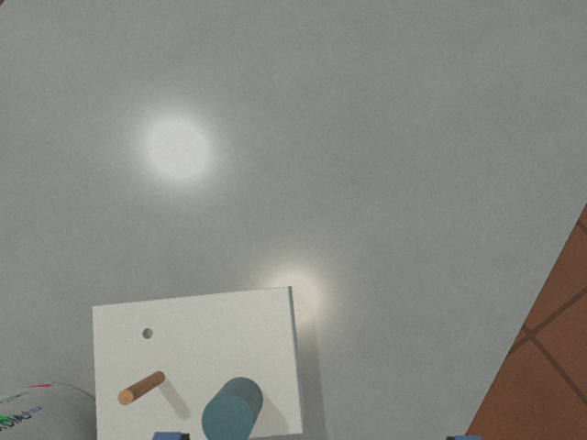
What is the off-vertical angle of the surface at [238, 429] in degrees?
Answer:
90
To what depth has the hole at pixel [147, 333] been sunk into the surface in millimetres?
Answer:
6
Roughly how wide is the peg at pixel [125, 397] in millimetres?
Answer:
6
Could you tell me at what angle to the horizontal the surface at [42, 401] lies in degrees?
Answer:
90
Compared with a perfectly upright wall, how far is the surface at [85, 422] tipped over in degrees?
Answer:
0
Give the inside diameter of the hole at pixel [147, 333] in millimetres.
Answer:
5
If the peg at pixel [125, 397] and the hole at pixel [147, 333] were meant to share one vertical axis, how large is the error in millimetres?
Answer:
21
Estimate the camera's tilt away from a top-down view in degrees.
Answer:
8
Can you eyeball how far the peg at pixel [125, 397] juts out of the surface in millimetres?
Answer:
37
